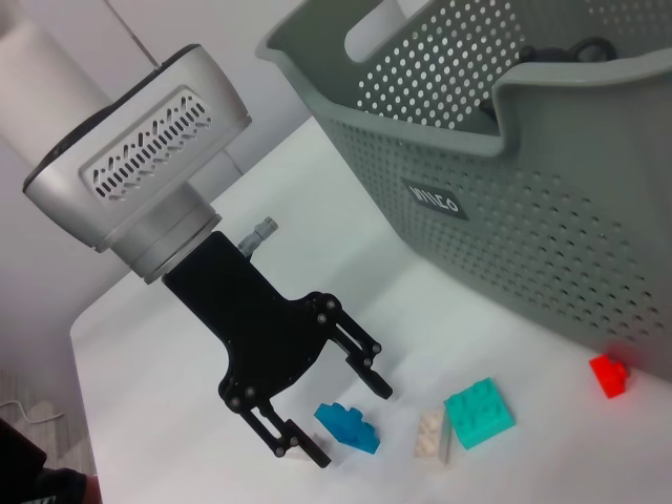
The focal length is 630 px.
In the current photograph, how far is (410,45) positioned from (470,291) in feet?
0.676

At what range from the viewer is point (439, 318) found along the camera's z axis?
446 mm

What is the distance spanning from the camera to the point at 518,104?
0.222 meters

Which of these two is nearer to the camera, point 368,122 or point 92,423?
point 368,122

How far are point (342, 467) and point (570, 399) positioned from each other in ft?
0.476

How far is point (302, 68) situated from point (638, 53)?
10.57 inches

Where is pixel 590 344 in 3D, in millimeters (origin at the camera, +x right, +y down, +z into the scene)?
(133, 48, 343)

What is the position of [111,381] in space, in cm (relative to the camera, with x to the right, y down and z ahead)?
(-23.1, 12.8, 64.4)

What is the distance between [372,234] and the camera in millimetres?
569

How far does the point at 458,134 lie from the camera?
27.9cm

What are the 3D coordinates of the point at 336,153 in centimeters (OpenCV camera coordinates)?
(-0.6, -11.6, 73.2)

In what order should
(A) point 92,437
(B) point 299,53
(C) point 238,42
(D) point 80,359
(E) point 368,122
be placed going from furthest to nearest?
(C) point 238,42 → (D) point 80,359 → (A) point 92,437 → (B) point 299,53 → (E) point 368,122

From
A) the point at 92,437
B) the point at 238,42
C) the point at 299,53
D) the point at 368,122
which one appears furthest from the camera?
the point at 238,42

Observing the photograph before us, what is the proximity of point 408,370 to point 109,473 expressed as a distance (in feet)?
0.926

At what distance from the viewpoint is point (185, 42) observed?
810mm

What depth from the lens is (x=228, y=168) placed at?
0.887 m

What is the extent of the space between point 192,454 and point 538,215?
1.110 feet

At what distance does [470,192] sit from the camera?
1.027ft

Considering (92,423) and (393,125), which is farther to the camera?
(92,423)

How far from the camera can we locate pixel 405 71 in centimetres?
51.5

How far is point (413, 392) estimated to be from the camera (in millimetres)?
412

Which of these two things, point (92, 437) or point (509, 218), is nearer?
point (509, 218)

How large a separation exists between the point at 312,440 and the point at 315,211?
0.928 feet
